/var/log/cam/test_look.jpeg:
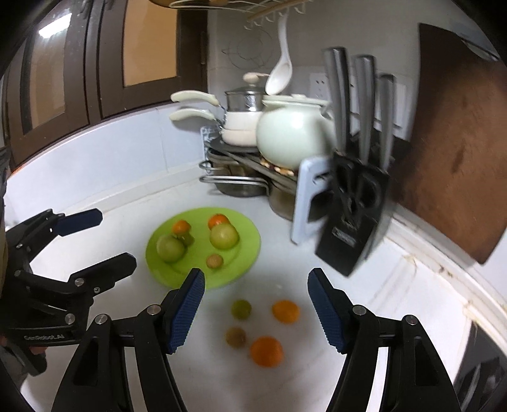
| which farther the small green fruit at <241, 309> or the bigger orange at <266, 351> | the small green fruit |
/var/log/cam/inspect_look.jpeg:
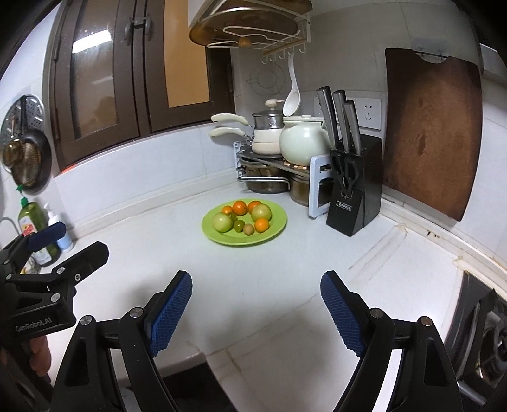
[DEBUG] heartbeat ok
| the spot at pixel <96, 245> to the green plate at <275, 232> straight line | 373 mm |
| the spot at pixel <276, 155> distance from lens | 606 mm |
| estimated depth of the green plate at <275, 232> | 444 mm |
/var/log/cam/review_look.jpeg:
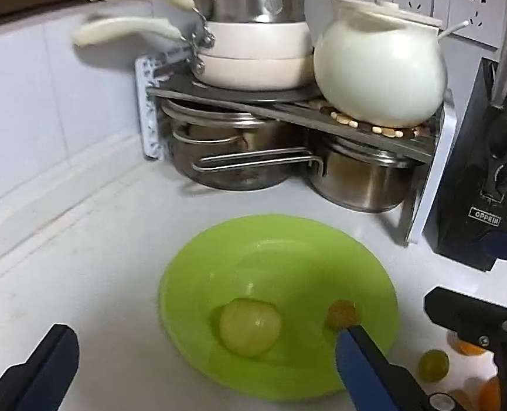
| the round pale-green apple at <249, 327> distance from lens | 259 mm |
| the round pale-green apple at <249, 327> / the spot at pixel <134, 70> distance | 398 mm |
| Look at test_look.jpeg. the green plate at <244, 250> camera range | 343 mm |
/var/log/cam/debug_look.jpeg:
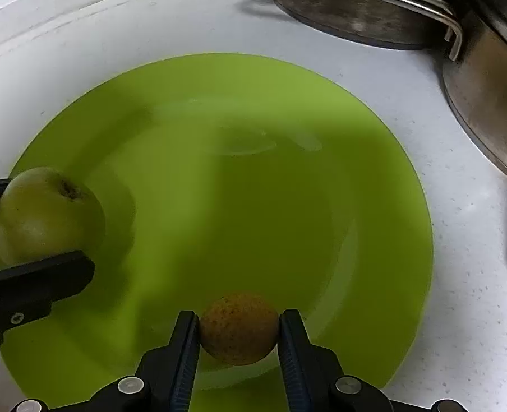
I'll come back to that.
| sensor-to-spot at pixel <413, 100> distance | 214 mm |
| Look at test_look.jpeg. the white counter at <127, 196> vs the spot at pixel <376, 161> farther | the white counter at <127, 196> |
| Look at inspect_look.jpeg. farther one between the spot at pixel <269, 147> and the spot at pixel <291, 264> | the spot at pixel <269, 147> |
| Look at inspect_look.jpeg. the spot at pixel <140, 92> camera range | 508 mm |
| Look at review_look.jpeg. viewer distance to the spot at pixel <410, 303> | 341 mm |
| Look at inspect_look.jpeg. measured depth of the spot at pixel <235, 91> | 684 mm |
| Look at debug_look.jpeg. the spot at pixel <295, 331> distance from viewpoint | 101 mm |
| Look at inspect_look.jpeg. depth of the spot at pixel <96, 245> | 108 mm |
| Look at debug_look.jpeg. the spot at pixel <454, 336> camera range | 138 mm |
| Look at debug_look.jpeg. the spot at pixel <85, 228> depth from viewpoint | 125 mm |
